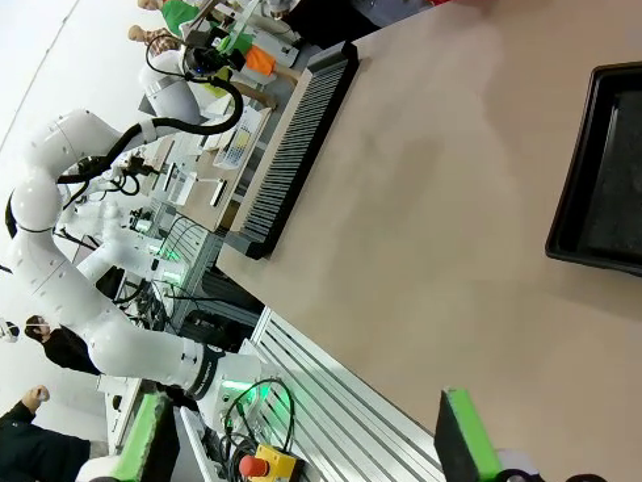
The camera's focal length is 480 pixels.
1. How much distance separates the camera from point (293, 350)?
99.1 centimeters
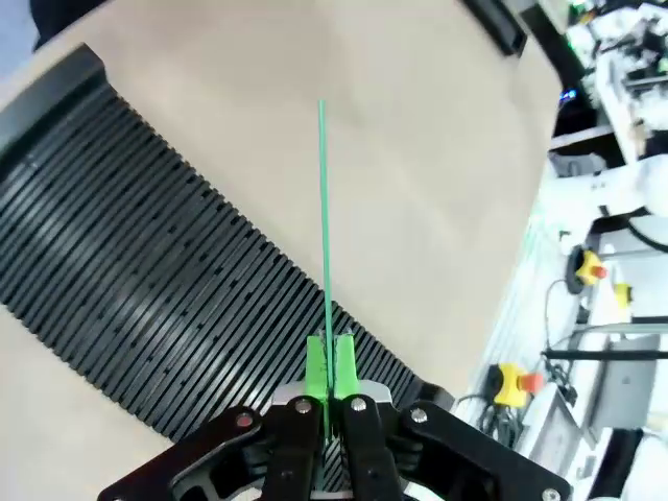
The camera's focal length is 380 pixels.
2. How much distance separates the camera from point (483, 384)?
68.9 centimeters
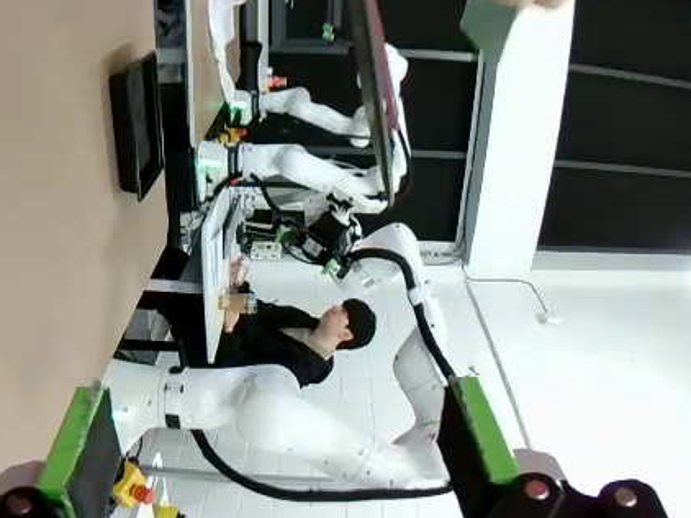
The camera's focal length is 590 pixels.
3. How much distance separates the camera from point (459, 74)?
465.2 centimeters
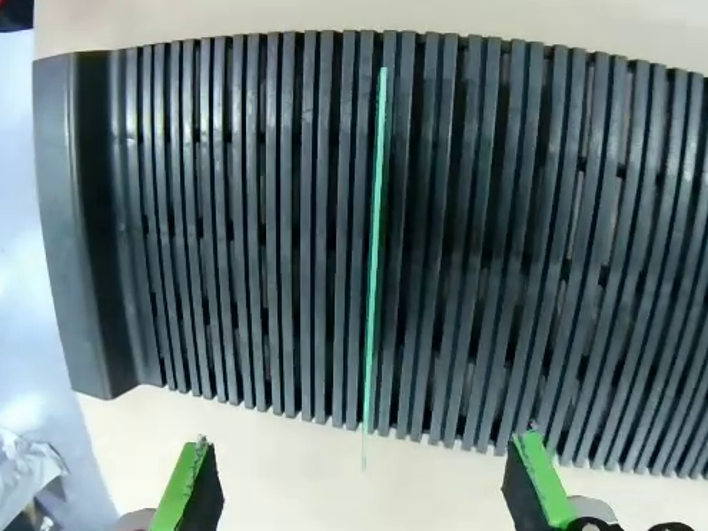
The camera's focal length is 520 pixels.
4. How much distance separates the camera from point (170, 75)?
21.0 centimeters
